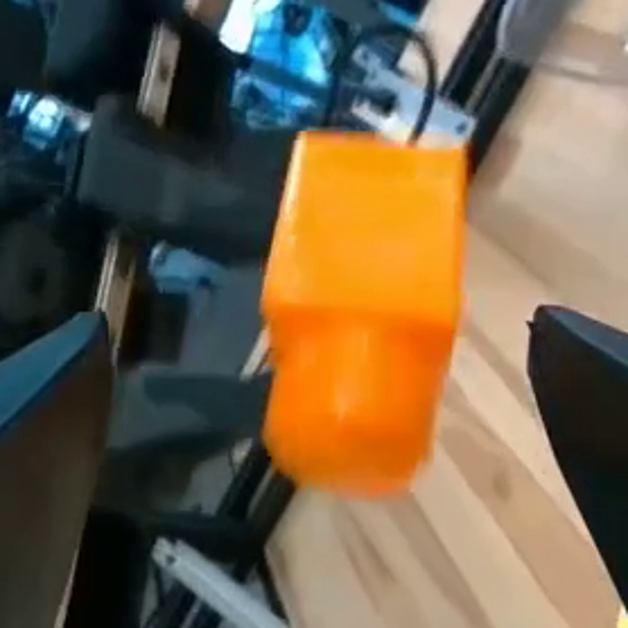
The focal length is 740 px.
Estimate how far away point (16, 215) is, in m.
0.19
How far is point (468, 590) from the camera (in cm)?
47.0
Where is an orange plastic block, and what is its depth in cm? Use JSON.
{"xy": [364, 267], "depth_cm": 12.0}
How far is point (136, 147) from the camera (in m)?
0.18
